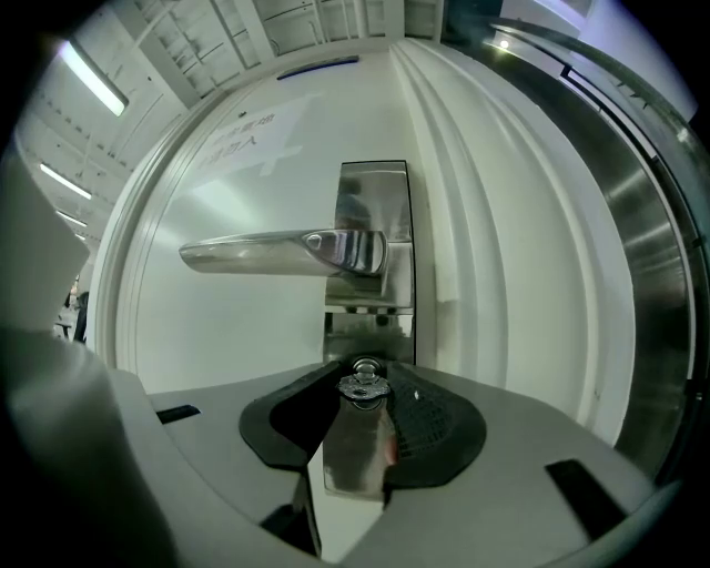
Q1. Camera-to-spot at pixel (466,254) range? Give it in meters. Roughly is fine.
A1. 0.09

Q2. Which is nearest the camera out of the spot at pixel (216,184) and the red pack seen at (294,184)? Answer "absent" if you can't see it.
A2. absent

Q3. which of the spot at pixel (231,242) and the spot at pixel (262,346) does the camera see from farther away
A3. spot at pixel (262,346)

Q4. What's the distance to the handle seen at (279,252) from the camera position? Give it in meters. Roughly is fine. Answer "absent" if you can't see it.
A4. 0.07

